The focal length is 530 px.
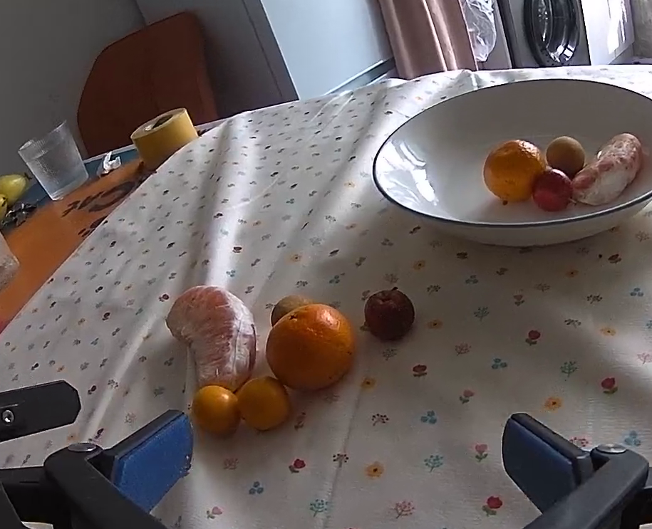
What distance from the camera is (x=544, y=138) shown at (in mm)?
366

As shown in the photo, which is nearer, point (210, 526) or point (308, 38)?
point (210, 526)

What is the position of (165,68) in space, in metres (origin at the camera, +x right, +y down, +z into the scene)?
(-0.384, -0.470, 1.172)

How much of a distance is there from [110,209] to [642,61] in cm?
262.0

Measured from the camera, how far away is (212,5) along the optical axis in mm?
1088

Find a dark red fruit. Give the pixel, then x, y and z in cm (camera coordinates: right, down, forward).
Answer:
[390,314], at (3.2, 2.5, 26.2)

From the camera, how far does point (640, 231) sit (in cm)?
25.9

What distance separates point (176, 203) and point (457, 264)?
0.319 meters

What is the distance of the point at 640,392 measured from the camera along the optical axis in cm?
18.8

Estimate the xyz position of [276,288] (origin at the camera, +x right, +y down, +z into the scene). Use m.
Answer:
(-0.032, 0.015, 0.339)

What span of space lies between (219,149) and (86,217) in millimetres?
186

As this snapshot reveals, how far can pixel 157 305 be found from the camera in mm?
371

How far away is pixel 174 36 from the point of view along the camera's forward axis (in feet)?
3.787

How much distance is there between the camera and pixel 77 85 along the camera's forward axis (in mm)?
1280

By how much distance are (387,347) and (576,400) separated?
0.100m

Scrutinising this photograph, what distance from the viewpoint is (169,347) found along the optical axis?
327mm

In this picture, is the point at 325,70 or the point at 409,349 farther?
the point at 325,70

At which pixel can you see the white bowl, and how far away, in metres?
(422, 177), 0.361 metres

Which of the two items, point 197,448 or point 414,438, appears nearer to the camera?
point 414,438

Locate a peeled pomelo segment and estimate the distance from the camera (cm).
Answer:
(216, 337), 29.0 cm
